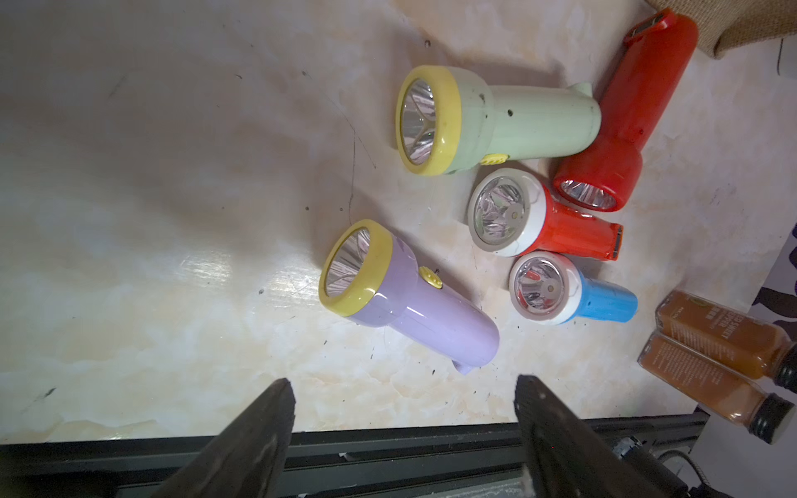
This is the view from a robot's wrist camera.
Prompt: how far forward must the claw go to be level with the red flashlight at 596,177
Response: 4.3 inches in the pointing direction.

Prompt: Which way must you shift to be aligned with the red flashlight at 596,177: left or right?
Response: Right, I think.

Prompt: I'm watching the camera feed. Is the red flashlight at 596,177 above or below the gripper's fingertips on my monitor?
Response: The red flashlight at 596,177 appears above the gripper's fingertips in the photo.

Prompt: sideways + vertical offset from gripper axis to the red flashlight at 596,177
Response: Move 4.8 inches right and 1.6 inches up.

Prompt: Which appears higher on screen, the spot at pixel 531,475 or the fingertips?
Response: The fingertips are higher in the 2D image.

